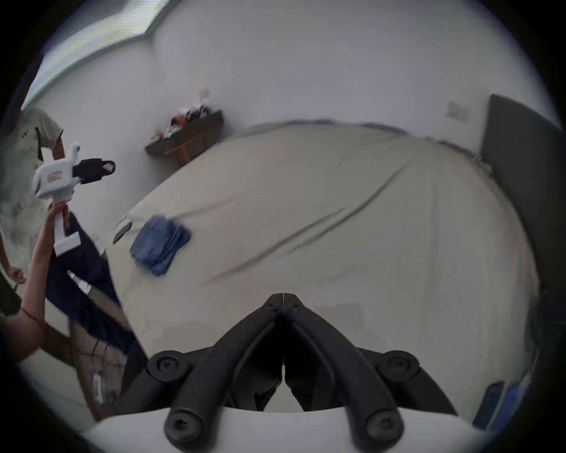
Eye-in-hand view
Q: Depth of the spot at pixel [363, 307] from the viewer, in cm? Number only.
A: 27.0
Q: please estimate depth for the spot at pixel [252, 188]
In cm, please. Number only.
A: 62.7
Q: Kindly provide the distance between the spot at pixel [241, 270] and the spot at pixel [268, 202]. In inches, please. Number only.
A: 9.9
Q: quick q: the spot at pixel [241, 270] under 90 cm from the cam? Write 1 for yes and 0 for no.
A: 1
